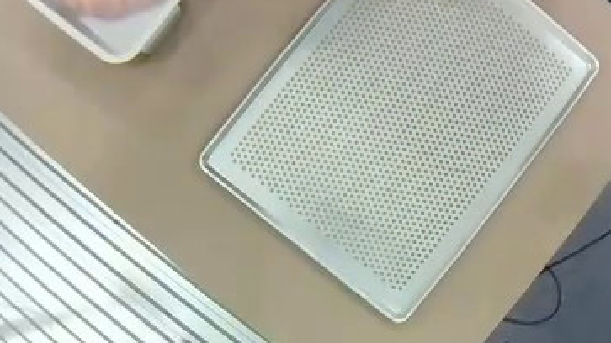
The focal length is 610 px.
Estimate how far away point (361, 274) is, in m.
0.704
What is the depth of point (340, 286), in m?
0.707
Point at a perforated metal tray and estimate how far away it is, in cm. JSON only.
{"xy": [401, 116], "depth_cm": 69.5}
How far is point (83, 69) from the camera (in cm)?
70.1
